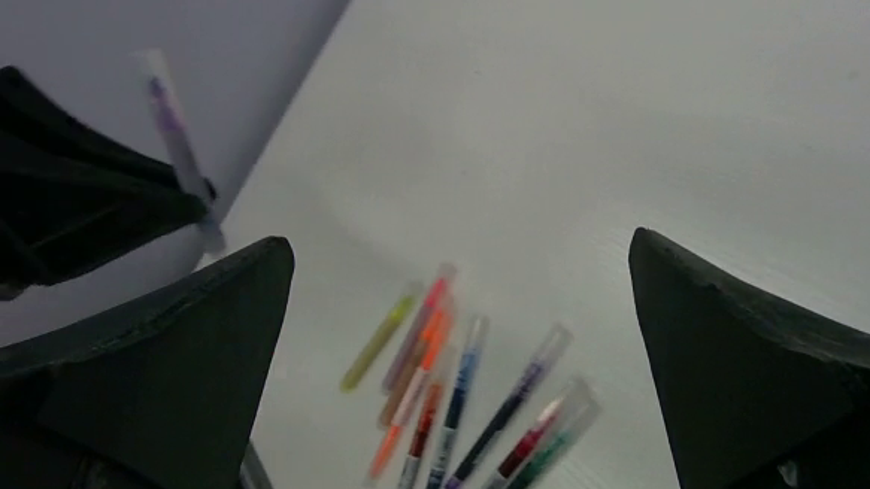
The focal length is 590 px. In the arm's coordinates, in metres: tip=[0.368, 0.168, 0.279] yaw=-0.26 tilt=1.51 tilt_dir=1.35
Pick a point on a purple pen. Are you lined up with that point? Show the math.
Purple pen: pixel (555, 343)
Going straight down, the gripper lands at: (760, 418)
Gap right in the picture ≈ -0.118 m
Gap up in the picture ≈ 0.066 m
Picture right, in the arm's axes = (cos(yaw), sin(yaw)) = (cos(-0.26), sin(-0.26)) = (0.966, -0.257)
Picture up, in the arm's axes = (-sin(yaw), cos(yaw)) = (0.257, 0.966)
Move = gap right × picture right + gap up × picture up = -0.118 × (0.966, -0.257) + 0.066 × (0.257, 0.966) = (-0.097, 0.094) m
Goal = tip + move = (0.368, 0.168) + (-0.097, 0.094) = (0.271, 0.262) m
Distance to move = √((-0.097)² + 0.094²) = 0.135 m
Lined up (within 0.02 m)? 0.135 ≥ 0.02, so no
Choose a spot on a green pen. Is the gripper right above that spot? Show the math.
Green pen: pixel (582, 418)
Going straight down, the gripper lands at: (760, 418)
Gap right in the picture ≈ -0.105 m
Gap up in the picture ≈ 0.017 m
Picture right, in the arm's axes = (cos(yaw), sin(yaw)) = (cos(-0.26), sin(-0.26)) = (0.966, -0.257)
Picture up, in the arm's axes = (-sin(yaw), cos(yaw)) = (0.257, 0.966)
Move = gap right × picture right + gap up × picture up = -0.105 × (0.966, -0.257) + 0.017 × (0.257, 0.966) = (-0.097, 0.043) m
Goal = tip + move = (0.368, 0.168) + (-0.097, 0.043) = (0.271, 0.211) m
Distance to move = √((-0.097)² + 0.043²) = 0.106 m
Lined up (within 0.02 m)? 0.106 ≥ 0.02, so no
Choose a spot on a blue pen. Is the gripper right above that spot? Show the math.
Blue pen: pixel (479, 324)
Going straight down, the gripper lands at: (760, 418)
Gap right in the picture ≈ -0.183 m
Gap up in the picture ≈ 0.095 m
Picture right, in the arm's axes = (cos(yaw), sin(yaw)) = (cos(-0.26), sin(-0.26)) = (0.966, -0.257)
Picture up, in the arm's axes = (-sin(yaw), cos(yaw)) = (0.257, 0.966)
Move = gap right × picture right + gap up × picture up = -0.183 × (0.966, -0.257) + 0.095 × (0.257, 0.966) = (-0.152, 0.139) m
Goal = tip + move = (0.368, 0.168) + (-0.152, 0.139) = (0.216, 0.307) m
Distance to move = √((-0.152)² + 0.139²) = 0.206 m
Lined up (within 0.02 m)? 0.206 ≥ 0.02, so no
